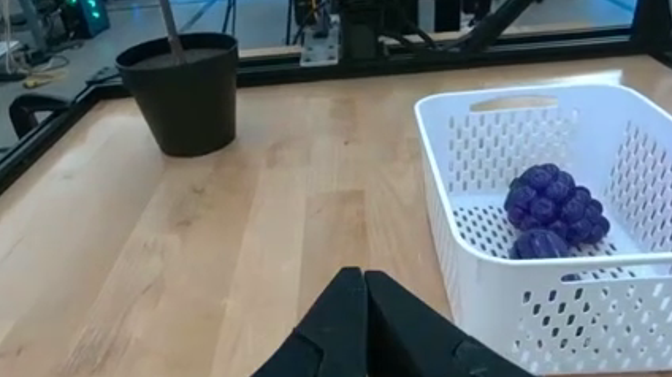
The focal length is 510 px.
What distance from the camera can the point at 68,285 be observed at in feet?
1.202

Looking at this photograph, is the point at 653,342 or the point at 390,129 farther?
the point at 390,129

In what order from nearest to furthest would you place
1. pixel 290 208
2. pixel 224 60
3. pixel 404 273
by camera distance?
1. pixel 404 273
2. pixel 290 208
3. pixel 224 60

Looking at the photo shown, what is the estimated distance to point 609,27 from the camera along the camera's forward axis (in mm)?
705

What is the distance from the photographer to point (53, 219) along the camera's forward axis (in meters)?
0.450

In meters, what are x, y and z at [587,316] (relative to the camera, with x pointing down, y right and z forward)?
(0.059, 0.116, 0.238)

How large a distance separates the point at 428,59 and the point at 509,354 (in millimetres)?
489

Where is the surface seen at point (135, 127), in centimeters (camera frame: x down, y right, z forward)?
(-7.3, -24.2, 61.5)

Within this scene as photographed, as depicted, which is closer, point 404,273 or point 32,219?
point 404,273

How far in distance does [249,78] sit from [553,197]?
465mm

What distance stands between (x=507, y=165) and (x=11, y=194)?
463mm

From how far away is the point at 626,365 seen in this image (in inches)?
10.17

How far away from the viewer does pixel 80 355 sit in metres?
0.308

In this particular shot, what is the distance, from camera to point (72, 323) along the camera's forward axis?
0.332 meters

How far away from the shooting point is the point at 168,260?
0.382 meters

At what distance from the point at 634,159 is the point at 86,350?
368 mm

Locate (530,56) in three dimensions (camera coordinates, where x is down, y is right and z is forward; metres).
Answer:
(-0.169, 0.249, 0.670)

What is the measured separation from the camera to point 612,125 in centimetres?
35.1

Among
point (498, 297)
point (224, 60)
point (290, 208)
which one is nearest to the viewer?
point (498, 297)

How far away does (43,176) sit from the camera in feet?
1.719

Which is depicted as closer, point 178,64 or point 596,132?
point 596,132

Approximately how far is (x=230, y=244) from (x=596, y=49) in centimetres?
54.1

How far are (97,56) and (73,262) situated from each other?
4.042 meters
